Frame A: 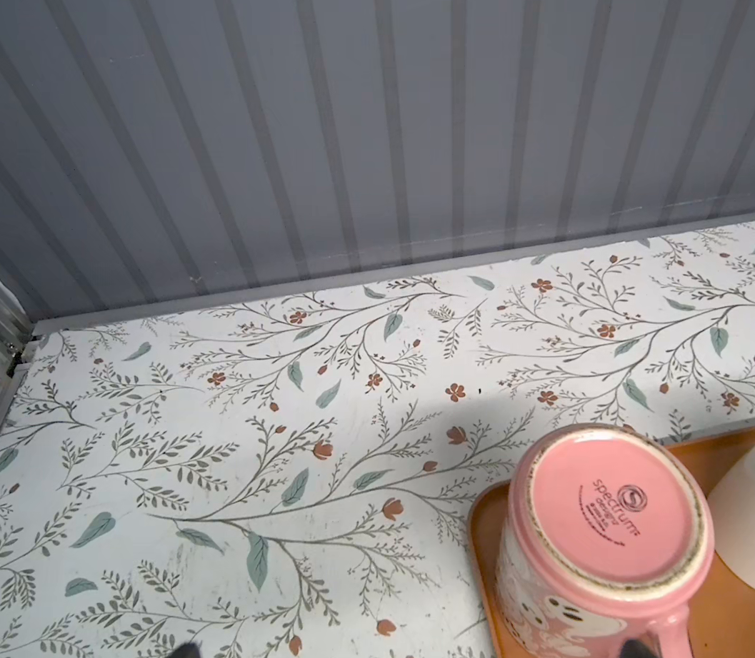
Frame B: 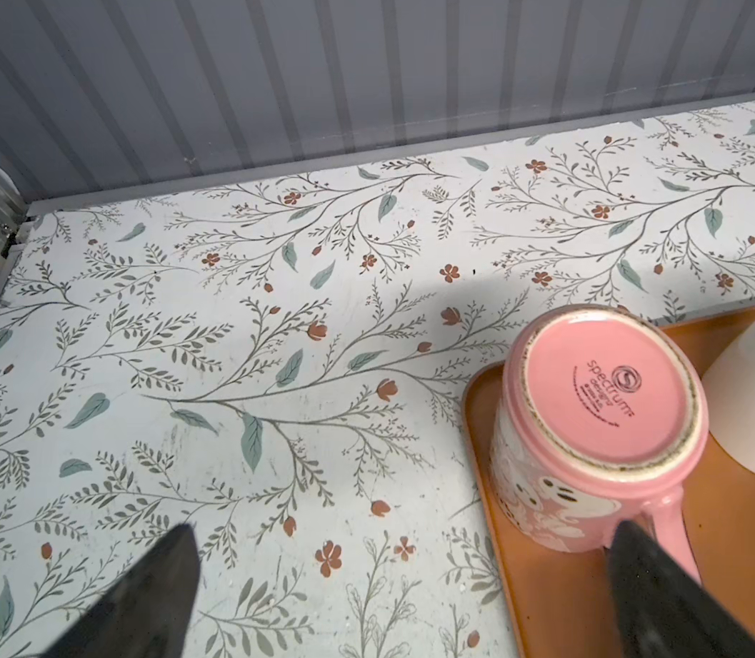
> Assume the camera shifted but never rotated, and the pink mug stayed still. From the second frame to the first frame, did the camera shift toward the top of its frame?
Yes
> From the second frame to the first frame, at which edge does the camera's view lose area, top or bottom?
Bottom
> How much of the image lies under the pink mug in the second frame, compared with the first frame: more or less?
More
